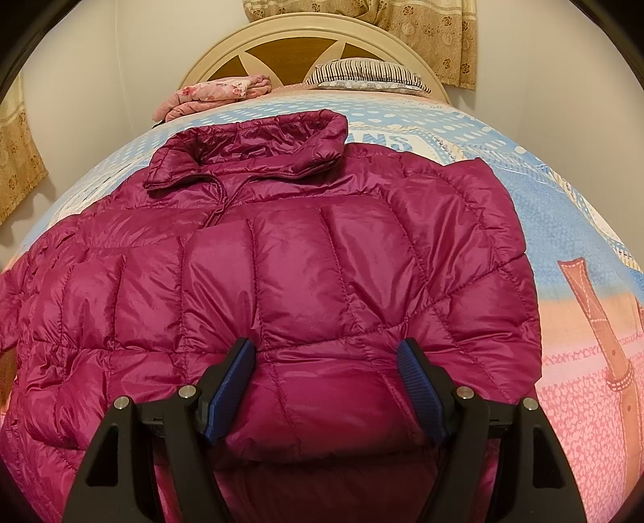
Input: The spot at pixel (300, 379) is how far from the camera (centimetres)? Digits only.
Output: 10.1
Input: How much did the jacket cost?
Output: The photo can't show its price.
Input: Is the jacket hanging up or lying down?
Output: The jacket is lying spread out on the bed.
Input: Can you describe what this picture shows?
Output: A two-fingered black gripper with blue pads reaches over a shiny magenta puffer jacket on a bed with a colorful printed cover, with a striped pillow, pink folded fabric and a curved headboard behind it.
